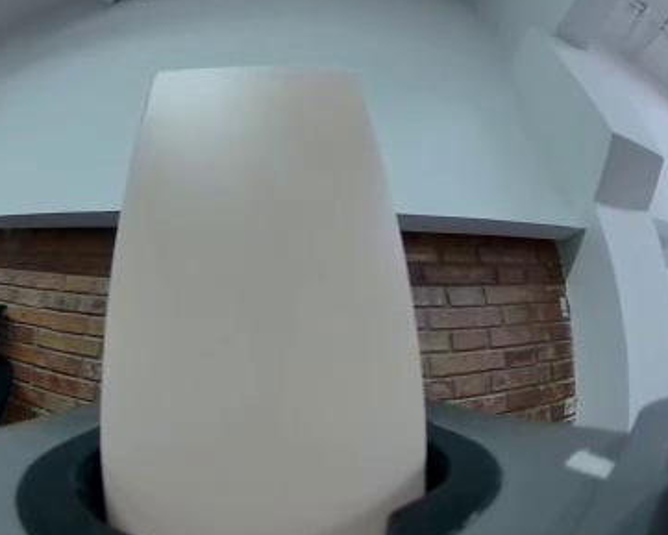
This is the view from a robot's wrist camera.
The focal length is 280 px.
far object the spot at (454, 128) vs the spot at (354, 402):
the spot at (454, 128)
